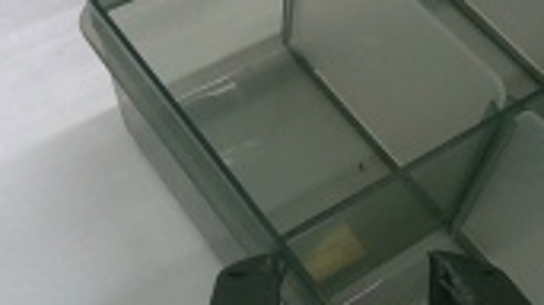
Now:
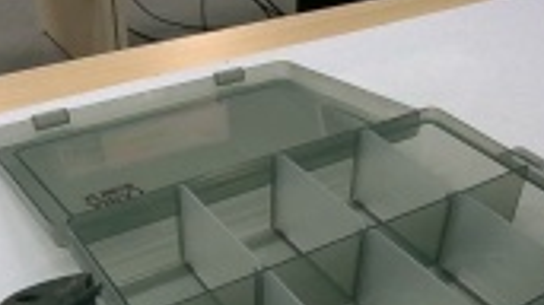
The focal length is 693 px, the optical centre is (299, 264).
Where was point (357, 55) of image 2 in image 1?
out of view
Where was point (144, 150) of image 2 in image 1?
out of view
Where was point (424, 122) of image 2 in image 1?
out of view
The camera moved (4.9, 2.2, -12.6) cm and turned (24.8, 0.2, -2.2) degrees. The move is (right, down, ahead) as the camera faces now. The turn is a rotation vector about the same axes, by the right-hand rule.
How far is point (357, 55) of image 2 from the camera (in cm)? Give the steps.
Same point in image 1: out of view, so can't triangulate
Depth: about 50.5 cm
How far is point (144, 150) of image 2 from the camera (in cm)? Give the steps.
Same point in image 1: out of view, so can't triangulate
Depth: about 38.5 cm
